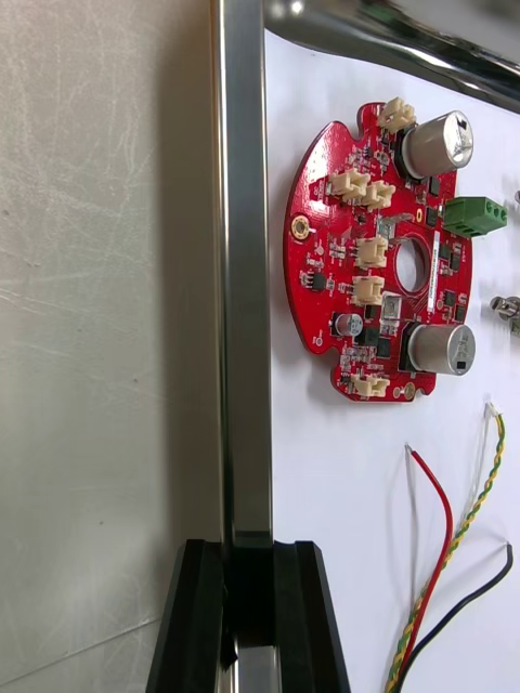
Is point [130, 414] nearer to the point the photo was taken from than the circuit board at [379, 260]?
Yes.

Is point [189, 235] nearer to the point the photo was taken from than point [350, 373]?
Yes.

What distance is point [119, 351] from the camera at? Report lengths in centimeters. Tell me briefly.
10.9 centimetres from the camera.

